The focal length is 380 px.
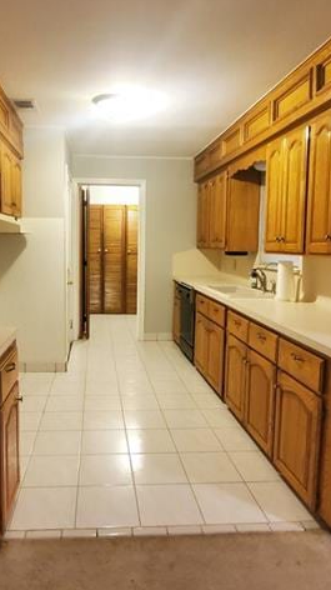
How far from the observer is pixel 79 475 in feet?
7.40

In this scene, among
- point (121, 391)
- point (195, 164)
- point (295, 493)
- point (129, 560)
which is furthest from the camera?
point (195, 164)

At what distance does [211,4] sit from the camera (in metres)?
1.69

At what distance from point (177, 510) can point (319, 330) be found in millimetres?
1171

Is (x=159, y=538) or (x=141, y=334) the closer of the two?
(x=159, y=538)

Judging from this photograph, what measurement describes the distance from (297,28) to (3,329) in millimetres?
2146

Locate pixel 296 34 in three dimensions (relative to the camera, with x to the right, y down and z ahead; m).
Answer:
(0.68, -1.37, 2.01)

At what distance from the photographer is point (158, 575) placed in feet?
5.53

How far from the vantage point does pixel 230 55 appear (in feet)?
7.09

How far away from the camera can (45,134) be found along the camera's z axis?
3.53 m

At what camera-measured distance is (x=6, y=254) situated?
368 centimetres

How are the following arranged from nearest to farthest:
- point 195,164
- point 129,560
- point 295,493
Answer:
point 129,560, point 295,493, point 195,164

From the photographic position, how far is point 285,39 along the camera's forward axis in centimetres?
205

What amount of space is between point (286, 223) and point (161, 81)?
49.5 inches

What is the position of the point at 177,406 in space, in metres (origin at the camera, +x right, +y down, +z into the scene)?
(0.08, 0.90, 3.25)

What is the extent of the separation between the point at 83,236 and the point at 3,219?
223cm

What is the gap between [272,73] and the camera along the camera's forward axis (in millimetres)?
2447

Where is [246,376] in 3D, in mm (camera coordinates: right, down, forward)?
(550, 558, 2808)

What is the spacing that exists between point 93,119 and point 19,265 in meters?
1.57

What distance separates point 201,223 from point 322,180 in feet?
8.50

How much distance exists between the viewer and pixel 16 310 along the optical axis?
3.78 m

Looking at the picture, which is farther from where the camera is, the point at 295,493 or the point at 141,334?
the point at 141,334

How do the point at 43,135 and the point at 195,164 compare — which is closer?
the point at 43,135
